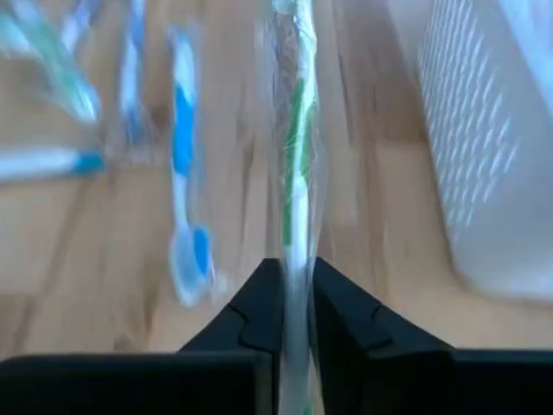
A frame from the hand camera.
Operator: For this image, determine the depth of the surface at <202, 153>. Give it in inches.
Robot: About 7.7 in
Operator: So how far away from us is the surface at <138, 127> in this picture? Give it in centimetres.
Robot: About 20.4 cm
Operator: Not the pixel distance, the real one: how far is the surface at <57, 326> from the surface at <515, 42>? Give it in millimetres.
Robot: About 190 mm
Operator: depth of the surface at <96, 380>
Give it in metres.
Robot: About 0.034 m
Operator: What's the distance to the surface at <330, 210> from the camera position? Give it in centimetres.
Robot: About 18.1 cm
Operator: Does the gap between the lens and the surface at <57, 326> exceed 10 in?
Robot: Nope
